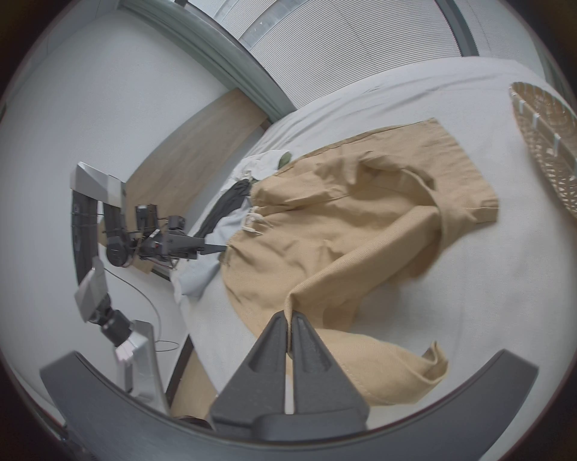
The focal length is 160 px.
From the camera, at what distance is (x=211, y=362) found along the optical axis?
22.1cm

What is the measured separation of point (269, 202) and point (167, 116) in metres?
1.125

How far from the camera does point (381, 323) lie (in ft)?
0.389

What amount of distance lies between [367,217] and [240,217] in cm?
34.5

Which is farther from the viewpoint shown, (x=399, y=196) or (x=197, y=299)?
(x=197, y=299)

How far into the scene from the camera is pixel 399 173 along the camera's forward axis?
144 millimetres

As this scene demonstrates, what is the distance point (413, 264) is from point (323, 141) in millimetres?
394

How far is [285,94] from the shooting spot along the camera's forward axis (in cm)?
98.9

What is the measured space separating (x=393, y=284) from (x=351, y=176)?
13.6cm

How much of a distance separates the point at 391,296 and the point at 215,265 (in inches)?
15.32

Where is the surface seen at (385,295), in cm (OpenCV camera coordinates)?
(9.6, 6.4, 13.2)

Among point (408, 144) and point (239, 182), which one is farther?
point (239, 182)

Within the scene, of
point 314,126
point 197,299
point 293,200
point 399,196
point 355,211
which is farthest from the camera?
point 314,126

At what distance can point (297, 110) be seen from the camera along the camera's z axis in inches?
39.52

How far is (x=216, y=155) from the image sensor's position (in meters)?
0.935

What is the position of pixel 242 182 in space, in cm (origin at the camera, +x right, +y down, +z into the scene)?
(-16.1, -17.2, 52.2)

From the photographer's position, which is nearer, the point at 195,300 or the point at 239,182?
the point at 195,300

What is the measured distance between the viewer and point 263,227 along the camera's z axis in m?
0.297

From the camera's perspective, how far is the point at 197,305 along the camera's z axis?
35.6 centimetres

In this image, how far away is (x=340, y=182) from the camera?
20.7 cm

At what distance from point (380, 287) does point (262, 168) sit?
0.504 meters

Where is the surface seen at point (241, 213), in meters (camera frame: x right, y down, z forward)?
(-0.133, -0.051, 0.435)

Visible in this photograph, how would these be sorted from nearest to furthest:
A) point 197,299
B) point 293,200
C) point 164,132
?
point 293,200 → point 197,299 → point 164,132
